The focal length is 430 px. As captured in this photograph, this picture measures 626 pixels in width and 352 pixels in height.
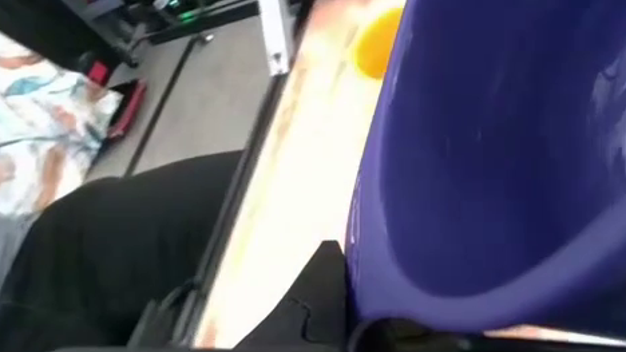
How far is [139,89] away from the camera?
2.26m

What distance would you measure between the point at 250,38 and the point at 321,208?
1909 mm

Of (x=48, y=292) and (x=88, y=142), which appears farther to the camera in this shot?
(x=88, y=142)

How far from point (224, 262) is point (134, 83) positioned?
2.20 meters

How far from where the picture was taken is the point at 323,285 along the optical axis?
79 millimetres

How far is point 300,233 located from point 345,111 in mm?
116

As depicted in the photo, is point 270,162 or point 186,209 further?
point 186,209

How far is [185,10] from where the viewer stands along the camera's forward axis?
23.49 inches

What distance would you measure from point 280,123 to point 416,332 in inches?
14.22

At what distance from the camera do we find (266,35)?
453 mm

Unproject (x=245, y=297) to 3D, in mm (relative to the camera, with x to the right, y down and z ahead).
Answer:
(-51, 92, 325)

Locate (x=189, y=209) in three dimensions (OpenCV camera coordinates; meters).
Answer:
(-0.171, 0.046, 0.590)

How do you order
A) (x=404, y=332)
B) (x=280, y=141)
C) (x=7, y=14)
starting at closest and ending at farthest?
(x=404, y=332)
(x=280, y=141)
(x=7, y=14)

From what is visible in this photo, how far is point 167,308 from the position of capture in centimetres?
32.4

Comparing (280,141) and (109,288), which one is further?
(109,288)

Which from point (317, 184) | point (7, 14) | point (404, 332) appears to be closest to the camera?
point (404, 332)

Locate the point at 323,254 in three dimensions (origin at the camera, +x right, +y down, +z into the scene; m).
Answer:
(0.002, 0.018, 0.096)

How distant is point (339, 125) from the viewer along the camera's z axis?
14.74 inches

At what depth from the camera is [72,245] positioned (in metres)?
0.63

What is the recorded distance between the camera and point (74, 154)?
2.18 metres

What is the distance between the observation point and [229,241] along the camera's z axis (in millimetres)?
362

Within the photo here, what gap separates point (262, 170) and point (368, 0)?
0.21 meters

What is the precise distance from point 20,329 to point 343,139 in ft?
1.79
